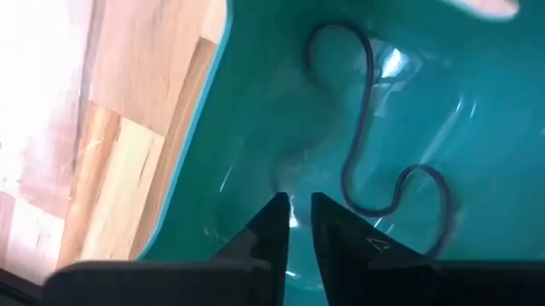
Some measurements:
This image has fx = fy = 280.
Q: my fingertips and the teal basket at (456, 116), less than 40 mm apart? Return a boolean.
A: false
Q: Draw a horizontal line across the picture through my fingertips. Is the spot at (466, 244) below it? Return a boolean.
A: true
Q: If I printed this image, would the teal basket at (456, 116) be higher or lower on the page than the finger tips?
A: higher
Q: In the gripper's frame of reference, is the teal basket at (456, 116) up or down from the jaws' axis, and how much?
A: 32 mm up
